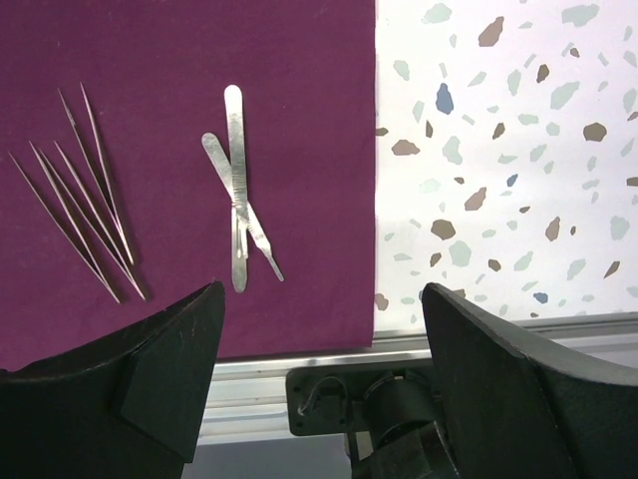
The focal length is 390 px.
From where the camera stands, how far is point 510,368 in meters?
0.079

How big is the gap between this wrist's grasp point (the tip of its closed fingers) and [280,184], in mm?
160

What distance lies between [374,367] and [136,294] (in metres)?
0.212

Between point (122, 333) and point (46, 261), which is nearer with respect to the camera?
point (122, 333)

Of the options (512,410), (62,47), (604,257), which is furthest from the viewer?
(604,257)

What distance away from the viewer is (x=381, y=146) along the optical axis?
290 mm

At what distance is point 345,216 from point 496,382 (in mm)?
226

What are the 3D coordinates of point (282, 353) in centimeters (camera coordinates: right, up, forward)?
(-3.9, -9.5, 34.5)

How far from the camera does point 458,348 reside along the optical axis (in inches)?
4.33

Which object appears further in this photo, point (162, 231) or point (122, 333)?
point (162, 231)

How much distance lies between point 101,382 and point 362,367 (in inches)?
12.00

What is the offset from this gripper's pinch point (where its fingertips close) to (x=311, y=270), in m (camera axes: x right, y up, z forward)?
(-0.011, -0.002, 0.168)

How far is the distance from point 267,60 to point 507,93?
0.571 ft

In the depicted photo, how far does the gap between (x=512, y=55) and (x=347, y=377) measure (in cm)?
28.8

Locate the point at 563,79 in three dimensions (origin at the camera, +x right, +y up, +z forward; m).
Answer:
(0.173, 0.122, 0.283)

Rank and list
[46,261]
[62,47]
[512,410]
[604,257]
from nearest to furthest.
1. [512,410]
2. [62,47]
3. [46,261]
4. [604,257]

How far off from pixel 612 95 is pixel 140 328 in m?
0.350

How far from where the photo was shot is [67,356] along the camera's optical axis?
80 millimetres

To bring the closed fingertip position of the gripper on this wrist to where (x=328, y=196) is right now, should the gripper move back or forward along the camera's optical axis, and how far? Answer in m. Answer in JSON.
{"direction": "forward", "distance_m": 0.149}

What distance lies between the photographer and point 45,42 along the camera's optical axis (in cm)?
25.0

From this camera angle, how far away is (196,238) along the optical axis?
30.2cm

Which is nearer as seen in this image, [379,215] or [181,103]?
[181,103]

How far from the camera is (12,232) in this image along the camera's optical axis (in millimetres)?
290

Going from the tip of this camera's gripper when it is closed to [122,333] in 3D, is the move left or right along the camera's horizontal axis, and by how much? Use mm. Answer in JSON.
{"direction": "left", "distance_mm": 49}

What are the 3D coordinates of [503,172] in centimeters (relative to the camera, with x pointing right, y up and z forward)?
(13.8, 5.7, 30.3)

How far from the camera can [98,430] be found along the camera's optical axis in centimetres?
6.7

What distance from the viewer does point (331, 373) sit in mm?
351
